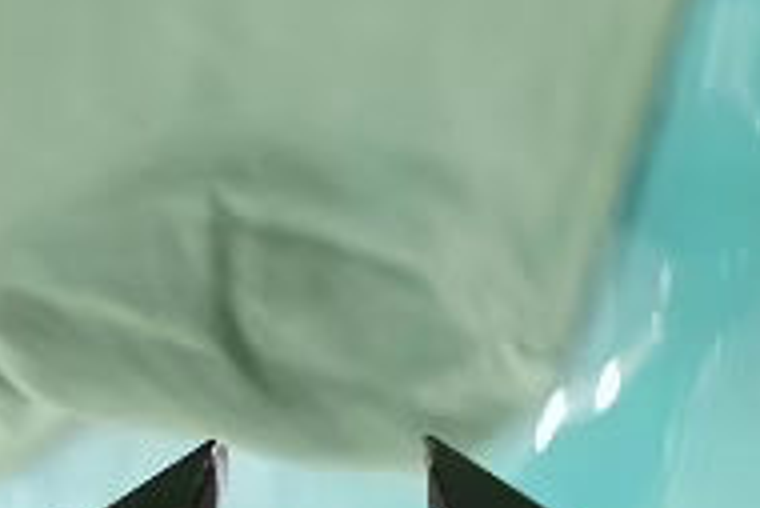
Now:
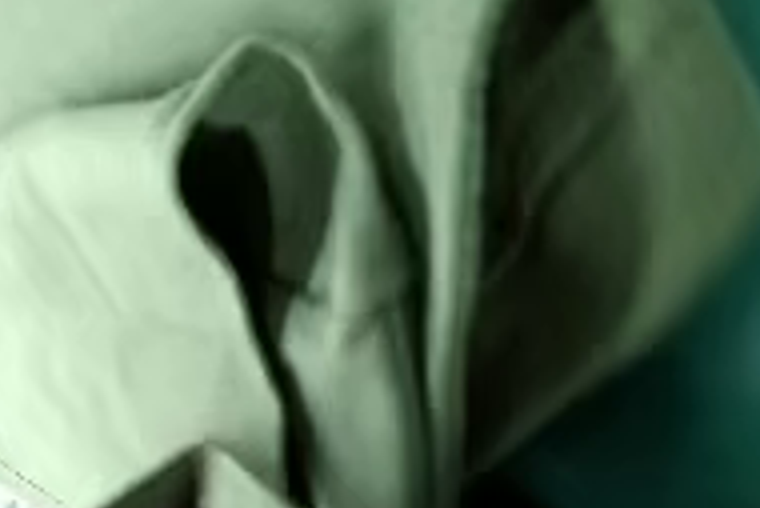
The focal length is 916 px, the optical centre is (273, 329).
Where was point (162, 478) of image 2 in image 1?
on the gripper
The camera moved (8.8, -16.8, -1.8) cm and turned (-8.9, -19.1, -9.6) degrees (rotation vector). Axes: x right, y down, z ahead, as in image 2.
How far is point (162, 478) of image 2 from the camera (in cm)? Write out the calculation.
In image 1: it moves with the camera, so can't triangulate
Depth by eye ≈ 14.7 cm
